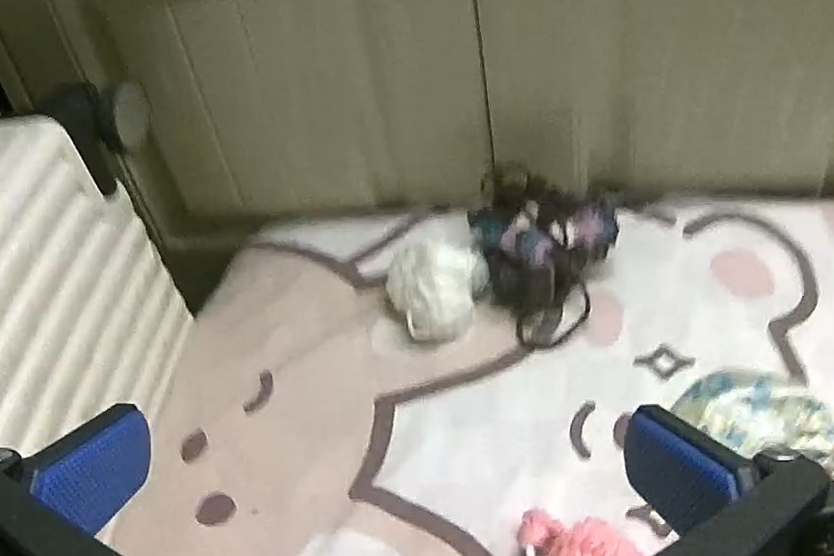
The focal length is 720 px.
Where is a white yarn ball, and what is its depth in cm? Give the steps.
Location: (433, 287)
Opposite edges: (425, 343), (440, 243)
Apparent size = sqrt((440 - 425)^2 + (343 - 243)^2) = 101 px
Real size ≈ 6.3 cm
Depth = focal length * real size / apparent size = 720 * 6.3 / 101 = 44.9 cm
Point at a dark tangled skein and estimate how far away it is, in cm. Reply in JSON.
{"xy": [542, 243], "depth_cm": 44.0}
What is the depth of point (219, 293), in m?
0.532
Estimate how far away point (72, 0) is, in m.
0.449
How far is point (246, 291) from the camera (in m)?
0.522
